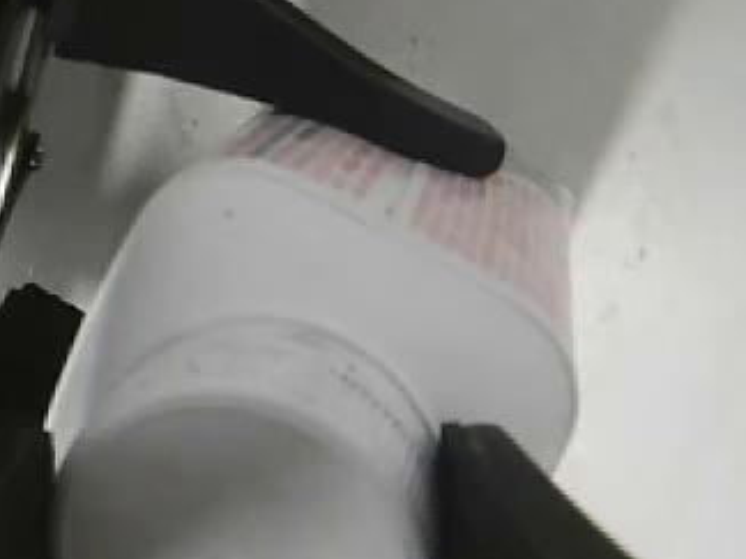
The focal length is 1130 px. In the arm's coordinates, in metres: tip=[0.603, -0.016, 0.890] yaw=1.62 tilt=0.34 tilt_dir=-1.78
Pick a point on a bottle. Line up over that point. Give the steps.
Bottle: pixel (440, 284)
Where the gripper would land: (250, 512)
Offset right in the image ≈ 0.017 m
Offset up in the image ≈ 0.023 m
Image right, in the arm's axes = (cos(yaw), sin(yaw)) = (cos(1.62), sin(1.62)) = (-0.049, 0.999)
Image up, in the arm's axes = (-sin(yaw), cos(yaw)) = (-0.999, -0.049)
Move = offset right · image right + offset up · image up = 0.017 · (-0.049, 0.999) + 0.023 · (-0.999, -0.049) = (-0.024, 0.016) m
Target = tip + move = (0.603, -0.016) + (-0.024, 0.016) = (0.579, 0.000) m
Distance to move = √((-0.024)² + 0.016²) = 0.029 m
Lined up to begin with (within 0.02 m)? 0.029 ≥ 0.02, so no
